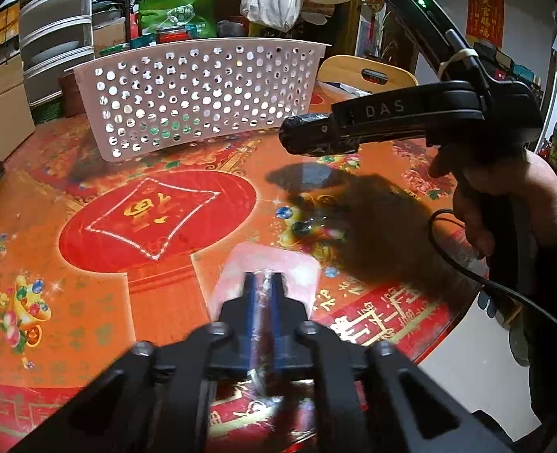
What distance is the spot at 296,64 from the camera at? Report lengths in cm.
23.6
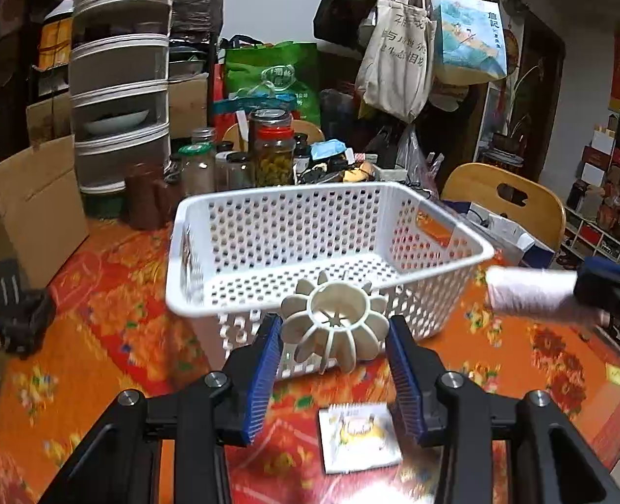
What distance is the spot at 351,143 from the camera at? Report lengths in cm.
123.6
